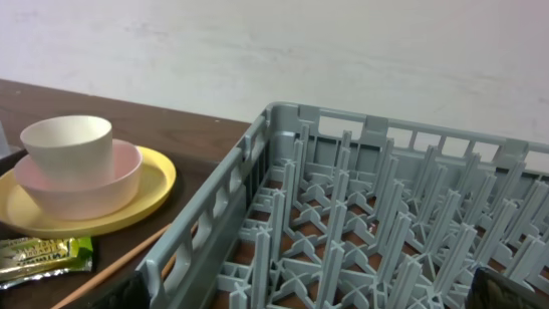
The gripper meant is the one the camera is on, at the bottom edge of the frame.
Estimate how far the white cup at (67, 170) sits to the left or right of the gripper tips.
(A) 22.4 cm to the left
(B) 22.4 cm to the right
(A)
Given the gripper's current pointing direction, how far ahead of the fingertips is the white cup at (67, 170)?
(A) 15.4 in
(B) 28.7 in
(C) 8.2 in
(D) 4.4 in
(C)
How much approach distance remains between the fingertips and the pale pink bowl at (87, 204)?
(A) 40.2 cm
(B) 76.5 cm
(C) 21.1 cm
(C)
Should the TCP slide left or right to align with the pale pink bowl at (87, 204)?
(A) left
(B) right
(A)
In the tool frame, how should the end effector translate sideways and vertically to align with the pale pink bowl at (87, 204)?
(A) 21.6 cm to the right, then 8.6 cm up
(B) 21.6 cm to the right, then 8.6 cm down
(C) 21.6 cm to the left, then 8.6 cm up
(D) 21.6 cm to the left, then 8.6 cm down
(D)
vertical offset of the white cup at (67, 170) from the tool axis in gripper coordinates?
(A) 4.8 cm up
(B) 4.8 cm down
(B)
